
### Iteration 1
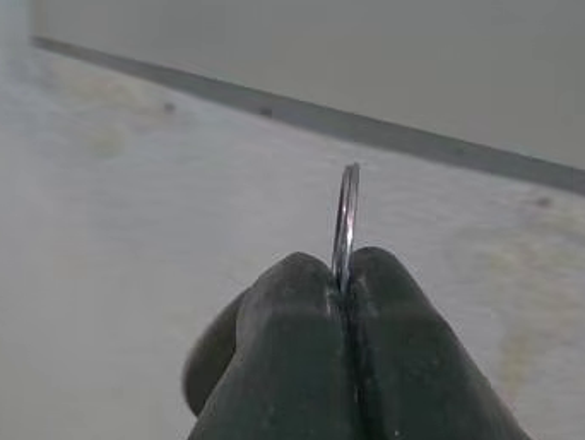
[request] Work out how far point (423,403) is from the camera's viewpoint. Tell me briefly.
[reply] Around 64 millimeters.
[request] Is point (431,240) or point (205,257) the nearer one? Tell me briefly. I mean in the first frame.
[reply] Point (431,240).
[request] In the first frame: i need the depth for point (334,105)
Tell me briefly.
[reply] Maybe 267 millimeters.

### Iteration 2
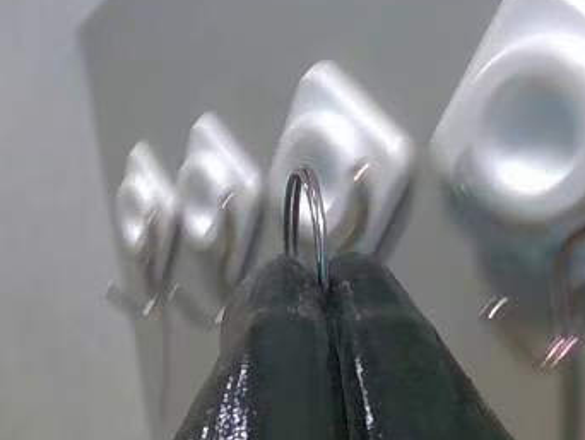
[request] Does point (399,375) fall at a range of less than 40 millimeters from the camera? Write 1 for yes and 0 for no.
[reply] 0
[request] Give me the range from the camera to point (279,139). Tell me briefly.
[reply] 194 millimeters or so.

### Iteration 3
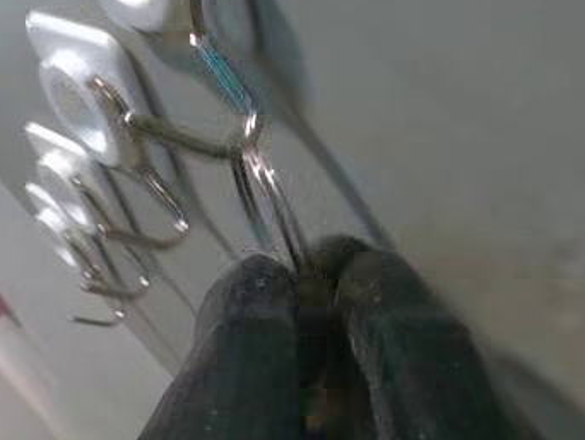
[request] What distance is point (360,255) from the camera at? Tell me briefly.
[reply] Looks like 101 millimeters.
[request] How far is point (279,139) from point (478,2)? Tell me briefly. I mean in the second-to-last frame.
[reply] About 75 millimeters apart.
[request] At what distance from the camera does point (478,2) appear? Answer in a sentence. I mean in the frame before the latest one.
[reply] It's roughly 132 millimeters from the lens.
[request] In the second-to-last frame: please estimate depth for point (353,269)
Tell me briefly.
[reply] Close to 91 millimeters.
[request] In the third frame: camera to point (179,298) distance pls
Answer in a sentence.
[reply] It's roughly 232 millimeters from the lens.
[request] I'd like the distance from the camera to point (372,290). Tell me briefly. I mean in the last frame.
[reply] Approximately 87 millimeters.
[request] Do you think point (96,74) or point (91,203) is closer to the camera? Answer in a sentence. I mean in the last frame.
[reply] Point (96,74) is closest.
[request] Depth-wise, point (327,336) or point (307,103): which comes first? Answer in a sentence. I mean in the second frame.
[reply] Point (327,336) is nearer.
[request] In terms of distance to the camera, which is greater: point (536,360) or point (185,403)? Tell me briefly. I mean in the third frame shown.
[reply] Farther: point (536,360)
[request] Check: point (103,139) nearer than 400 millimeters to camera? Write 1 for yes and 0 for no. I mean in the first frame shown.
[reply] 1
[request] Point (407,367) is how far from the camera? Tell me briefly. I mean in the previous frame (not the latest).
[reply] Somewhere near 68 millimeters.
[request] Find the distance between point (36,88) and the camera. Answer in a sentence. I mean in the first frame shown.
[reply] That's 351 millimeters.
